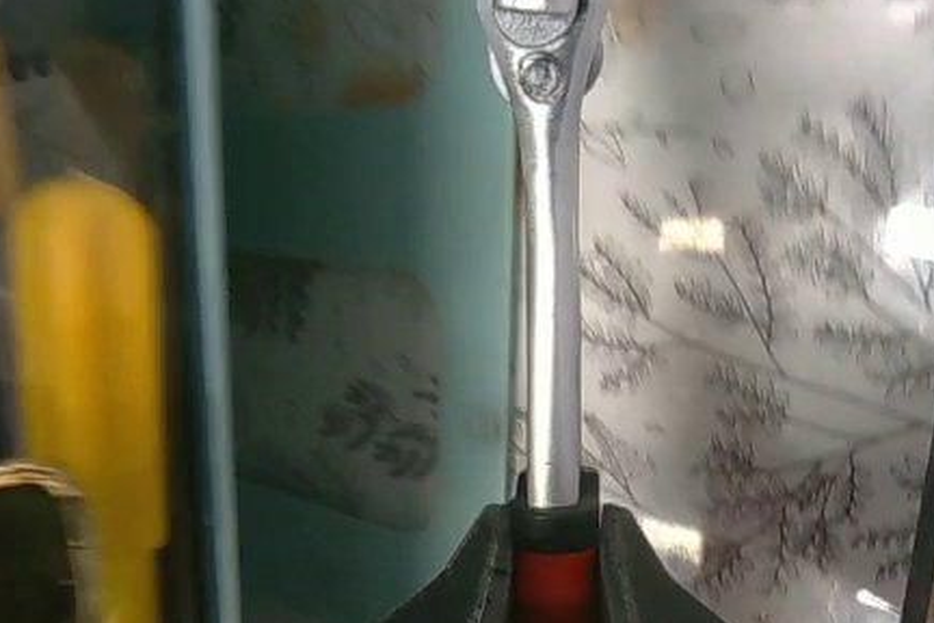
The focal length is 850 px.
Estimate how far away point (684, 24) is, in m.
0.167
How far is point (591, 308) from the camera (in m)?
0.191
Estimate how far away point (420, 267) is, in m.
0.216
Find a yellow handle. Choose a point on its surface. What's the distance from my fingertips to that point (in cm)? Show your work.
Where the fingertips would meet: at (561, 525), depth ≈ 14.9 cm
Yellow handle: at (96, 386), depth ≈ 12.6 cm
Ahead = object depth − fingertip depth = 12.6 − 14.9 = -2.3 cm
Right of the fingertips ≈ -6.9 cm
Down from the fingertips ≈ -2.4 cm
Straight-line distance = √(ahead² + right² + down²) = √((-2.3)² + (-6.9)² + (-2.4)²) = 7.7 cm
